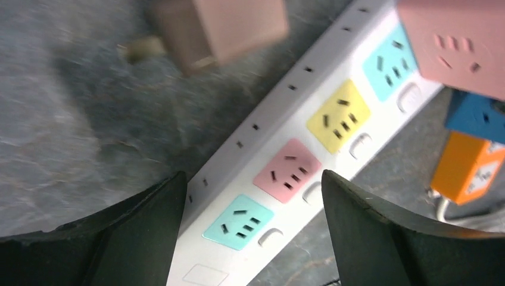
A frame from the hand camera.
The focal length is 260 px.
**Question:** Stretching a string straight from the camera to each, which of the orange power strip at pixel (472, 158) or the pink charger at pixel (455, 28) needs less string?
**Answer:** The pink charger

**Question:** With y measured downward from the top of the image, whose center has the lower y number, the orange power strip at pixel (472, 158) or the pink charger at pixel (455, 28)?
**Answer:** The pink charger

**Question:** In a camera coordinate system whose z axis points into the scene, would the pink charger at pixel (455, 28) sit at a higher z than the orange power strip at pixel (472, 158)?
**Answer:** No

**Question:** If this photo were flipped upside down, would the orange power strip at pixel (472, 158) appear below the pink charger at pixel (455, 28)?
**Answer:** No

